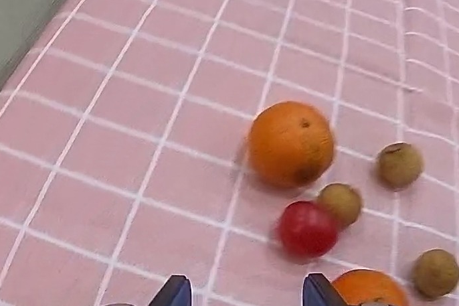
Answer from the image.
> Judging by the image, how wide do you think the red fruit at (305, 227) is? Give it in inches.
approximately 1.2 in
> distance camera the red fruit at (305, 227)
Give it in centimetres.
approximately 23.8 cm
